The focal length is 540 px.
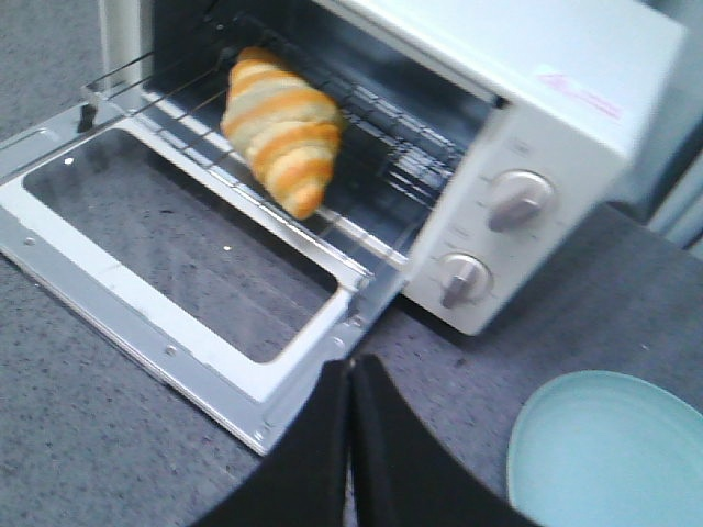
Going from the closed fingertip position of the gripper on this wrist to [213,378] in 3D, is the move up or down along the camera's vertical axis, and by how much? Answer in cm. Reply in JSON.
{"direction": "down", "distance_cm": 4.4}

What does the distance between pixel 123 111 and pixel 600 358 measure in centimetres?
44.1

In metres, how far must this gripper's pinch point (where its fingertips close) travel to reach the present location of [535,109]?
0.215

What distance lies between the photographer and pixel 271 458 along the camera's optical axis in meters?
0.076

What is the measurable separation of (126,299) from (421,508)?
0.315 metres

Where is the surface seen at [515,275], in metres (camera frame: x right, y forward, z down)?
(0.103, 0.346, 0.015)

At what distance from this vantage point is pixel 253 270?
420 millimetres

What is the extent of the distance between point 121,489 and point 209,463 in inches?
1.89

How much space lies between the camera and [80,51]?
0.531 meters

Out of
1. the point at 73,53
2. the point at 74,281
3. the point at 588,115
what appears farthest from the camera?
the point at 73,53

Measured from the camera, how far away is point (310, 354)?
13.76 inches

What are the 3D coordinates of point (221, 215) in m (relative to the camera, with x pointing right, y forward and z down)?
(-0.111, 0.445, -0.030)

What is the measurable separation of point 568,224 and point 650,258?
318mm

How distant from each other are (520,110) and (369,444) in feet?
0.804

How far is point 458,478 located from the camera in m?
0.070

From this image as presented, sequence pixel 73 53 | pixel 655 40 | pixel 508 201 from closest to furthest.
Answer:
pixel 508 201 < pixel 655 40 < pixel 73 53

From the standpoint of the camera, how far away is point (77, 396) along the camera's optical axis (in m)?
0.326

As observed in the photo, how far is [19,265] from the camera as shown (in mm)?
340

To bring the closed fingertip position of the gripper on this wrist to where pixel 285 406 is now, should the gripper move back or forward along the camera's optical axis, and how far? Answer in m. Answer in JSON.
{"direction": "forward", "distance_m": 0.206}

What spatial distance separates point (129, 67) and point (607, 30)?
13.54 inches

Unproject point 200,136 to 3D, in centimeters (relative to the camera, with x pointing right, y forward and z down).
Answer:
(-12.4, 43.1, -9.2)

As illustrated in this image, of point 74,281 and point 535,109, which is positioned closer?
point 535,109

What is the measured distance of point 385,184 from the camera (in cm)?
47.5

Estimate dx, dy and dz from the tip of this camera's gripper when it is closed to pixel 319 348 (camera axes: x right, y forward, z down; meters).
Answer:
(-0.025, 0.236, 0.032)

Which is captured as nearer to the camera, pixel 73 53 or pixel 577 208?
pixel 577 208

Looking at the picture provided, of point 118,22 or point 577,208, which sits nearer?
point 577,208

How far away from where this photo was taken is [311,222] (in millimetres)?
412
